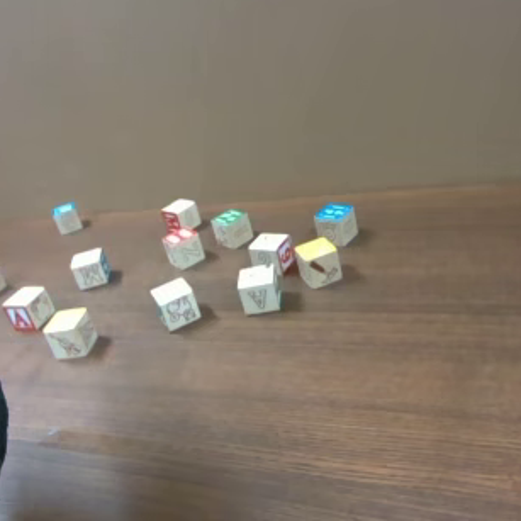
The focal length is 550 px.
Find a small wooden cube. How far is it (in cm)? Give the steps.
Position in the image: (318, 252)
Endpoints: (313, 241), (324, 285)
Span in the image = sqrt((324 - 313)^2 + (285 - 241)^2) = 45 px
Real span ≈ 3.9 cm
Distance = focal length * real span / span in the image = 550 * 3.9 / 45 = 47.7 cm
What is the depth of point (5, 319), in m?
0.546
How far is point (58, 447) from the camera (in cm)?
36.7
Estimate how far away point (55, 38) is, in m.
0.663
